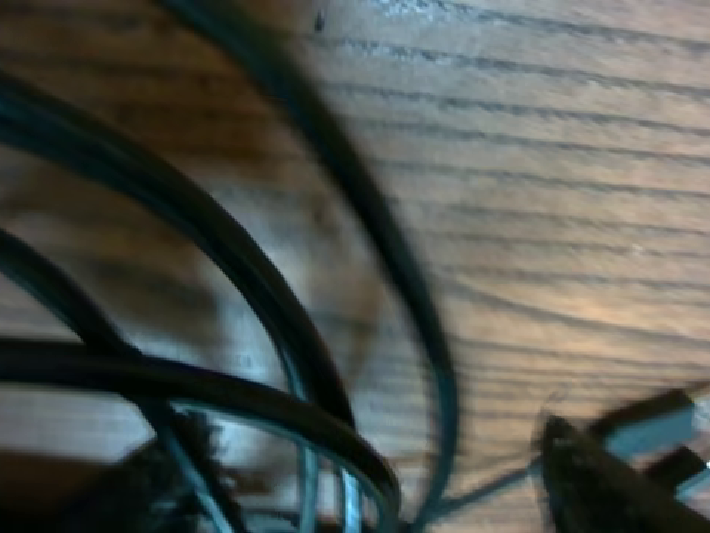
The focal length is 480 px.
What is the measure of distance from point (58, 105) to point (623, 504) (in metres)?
0.10

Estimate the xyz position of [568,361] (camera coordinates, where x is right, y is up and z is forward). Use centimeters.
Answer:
(5.6, -2.5, 12.3)

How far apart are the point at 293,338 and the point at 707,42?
4.06 inches

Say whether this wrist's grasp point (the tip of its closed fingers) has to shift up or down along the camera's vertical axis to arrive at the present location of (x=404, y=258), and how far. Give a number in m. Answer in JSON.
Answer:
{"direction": "up", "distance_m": 0.036}

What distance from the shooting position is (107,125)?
83mm

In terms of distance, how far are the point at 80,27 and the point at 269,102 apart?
0.03 metres

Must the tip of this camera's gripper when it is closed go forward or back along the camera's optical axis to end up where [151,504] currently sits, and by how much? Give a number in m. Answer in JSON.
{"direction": "back", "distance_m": 0.025}

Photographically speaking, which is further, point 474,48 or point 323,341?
point 323,341

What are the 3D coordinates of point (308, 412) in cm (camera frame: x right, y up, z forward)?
(-1.0, -3.1, 10.2)

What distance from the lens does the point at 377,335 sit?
0.11 meters

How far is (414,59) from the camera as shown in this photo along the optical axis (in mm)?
85

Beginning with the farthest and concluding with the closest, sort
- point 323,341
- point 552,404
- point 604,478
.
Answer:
point 552,404
point 323,341
point 604,478

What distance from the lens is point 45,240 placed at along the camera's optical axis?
90mm

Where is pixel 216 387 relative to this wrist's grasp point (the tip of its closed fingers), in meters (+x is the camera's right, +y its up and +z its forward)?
(-0.032, 0.010, 0.001)

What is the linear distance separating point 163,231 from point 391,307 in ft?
0.16

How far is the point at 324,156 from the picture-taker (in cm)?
9.0

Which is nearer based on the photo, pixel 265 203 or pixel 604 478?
pixel 604 478

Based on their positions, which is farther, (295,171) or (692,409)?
(692,409)

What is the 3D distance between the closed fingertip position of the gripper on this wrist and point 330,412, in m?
0.02

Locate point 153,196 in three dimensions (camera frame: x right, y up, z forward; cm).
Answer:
(-3.6, 1.2, 8.7)

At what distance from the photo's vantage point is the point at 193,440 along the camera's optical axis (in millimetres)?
83

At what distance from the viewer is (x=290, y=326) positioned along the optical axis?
10.1 cm

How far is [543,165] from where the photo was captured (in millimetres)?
97

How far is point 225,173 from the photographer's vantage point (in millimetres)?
89

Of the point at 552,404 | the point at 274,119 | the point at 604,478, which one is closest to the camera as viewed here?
the point at 604,478
